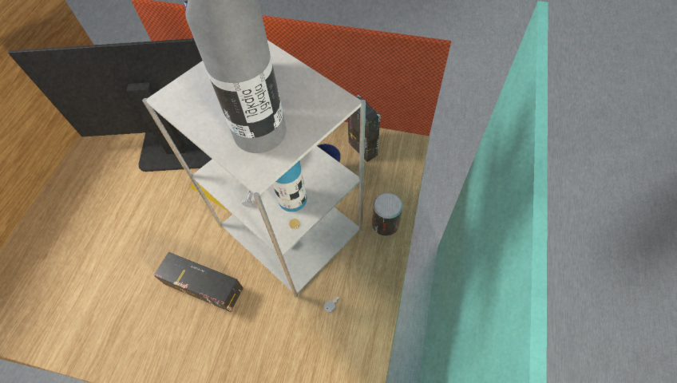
Camera-wise, point column 226, row 43 or the box at column 199, row 282, which is closer?
=> point column 226, row 43
How far is the monitor at column 117, row 92 from where the picture was taken? Answer in centimeters. Leave out the unit.
=> 111.6
I'd like the distance from the camera to point column 434, row 382. Answer in centimeters. Leave out the unit.
=> 128.3
